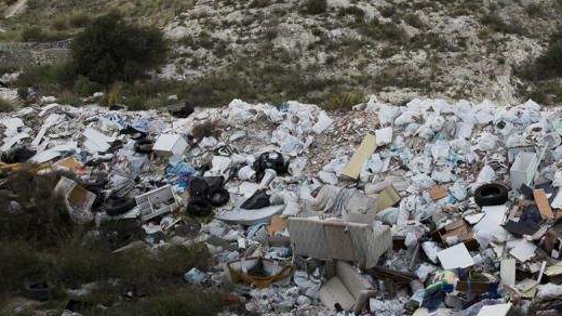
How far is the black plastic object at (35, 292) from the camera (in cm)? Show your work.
Opposite edges: (21, 291), (52, 291)
Actual size ≈ 33.1 cm
Apparent size = 52 − 21 = 31 px
Focal length ≈ 650 px
Depth = focal length × actual size / apparent size = 650 × 33.1 / 31 = 694.0 cm
